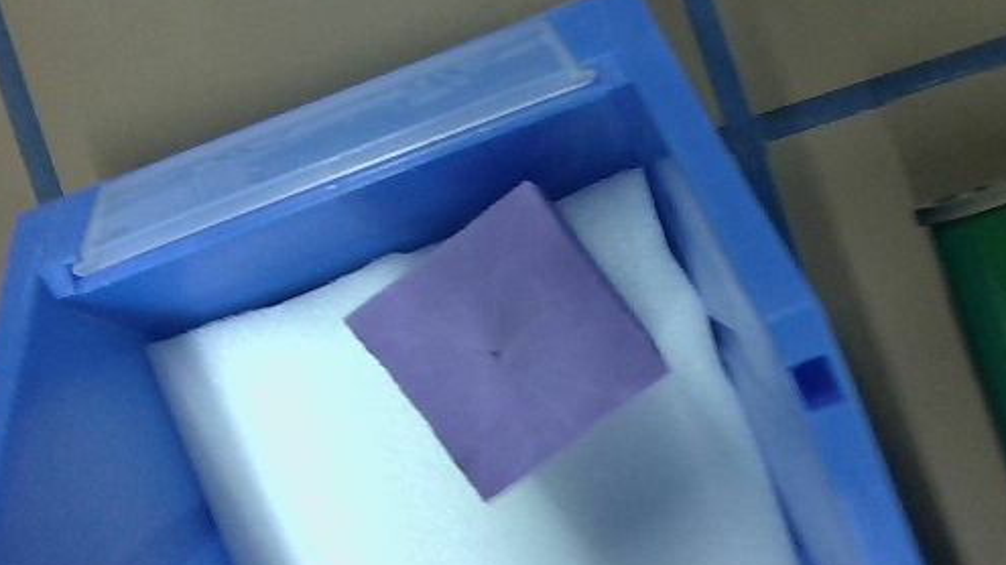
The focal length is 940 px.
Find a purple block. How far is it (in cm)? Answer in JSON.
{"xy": [509, 338], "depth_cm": 23.7}
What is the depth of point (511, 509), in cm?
30.2
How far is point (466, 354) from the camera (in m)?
0.237
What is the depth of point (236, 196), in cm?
25.8
